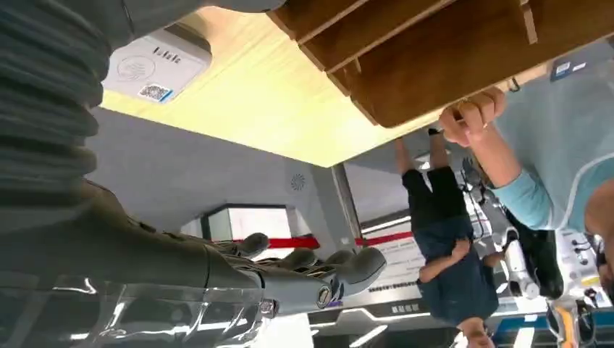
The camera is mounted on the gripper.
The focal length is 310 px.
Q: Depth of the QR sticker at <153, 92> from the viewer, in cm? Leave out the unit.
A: 29.3
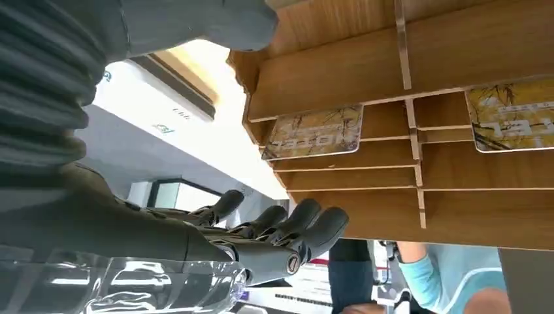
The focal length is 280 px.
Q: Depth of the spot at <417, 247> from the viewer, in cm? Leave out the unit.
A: 75.9
